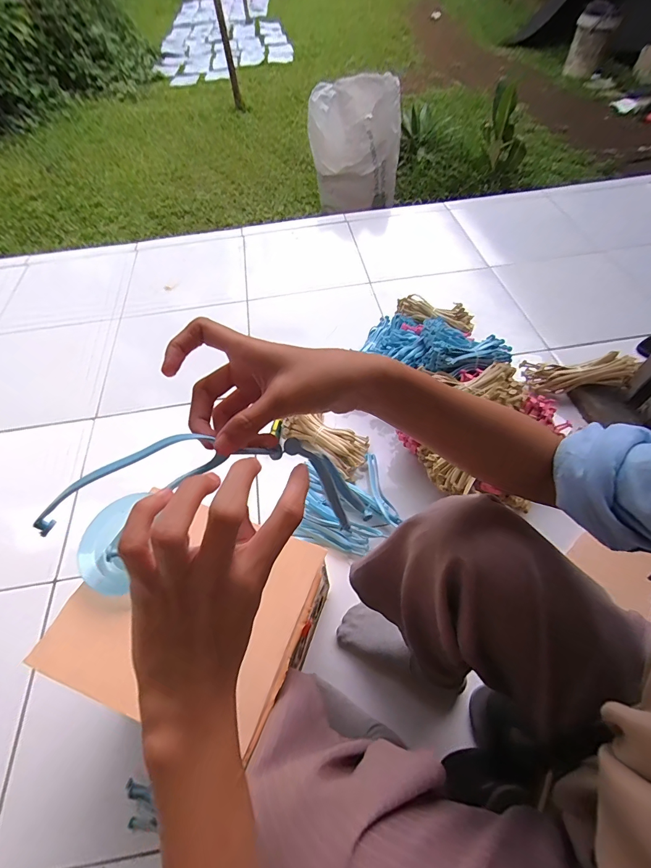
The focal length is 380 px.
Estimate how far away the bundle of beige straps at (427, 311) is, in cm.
105.1
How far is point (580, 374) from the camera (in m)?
0.846
